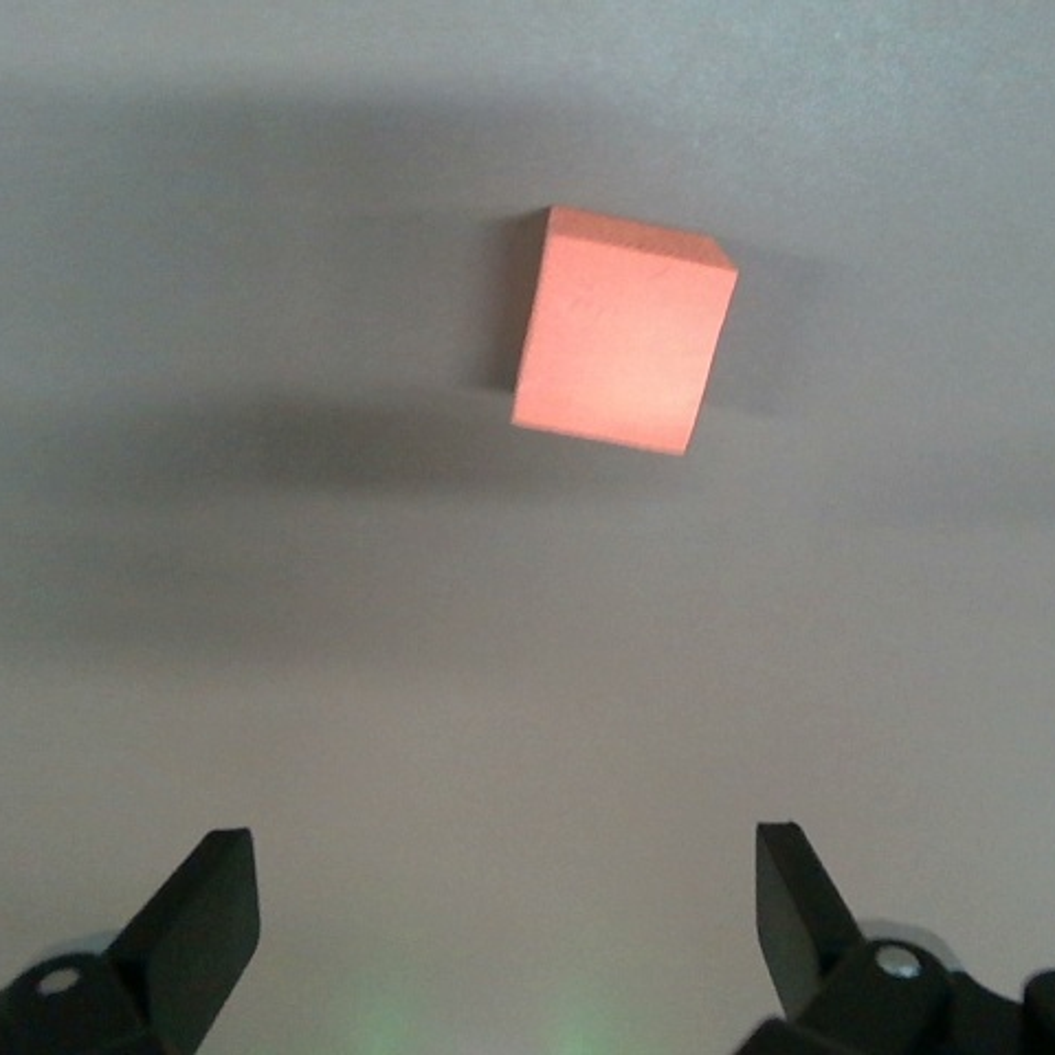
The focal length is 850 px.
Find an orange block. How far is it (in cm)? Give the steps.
Location: (634, 295)
Opposite edges: (532, 314), (714, 348)
Apparent size = √((714 − 532)² + (348 − 314)²) = 185 px
True size ≈ 5.7 cm
Distance = focal length × true size / apparent size = 850 × 5.7 / 185 = 26.2 cm
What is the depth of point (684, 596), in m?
0.377
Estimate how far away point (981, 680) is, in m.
0.397
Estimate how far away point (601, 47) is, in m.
0.276
